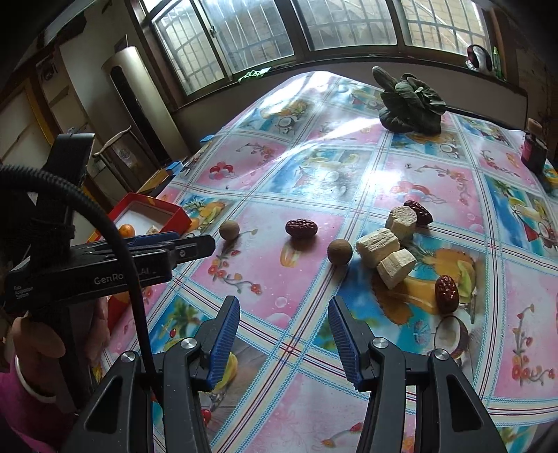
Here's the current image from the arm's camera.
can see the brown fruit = yes
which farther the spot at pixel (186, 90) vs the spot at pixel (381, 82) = spot at pixel (186, 90)
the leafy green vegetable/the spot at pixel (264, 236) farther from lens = leafy green vegetable
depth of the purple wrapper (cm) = purple wrapper not visible
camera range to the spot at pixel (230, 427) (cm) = 11.2
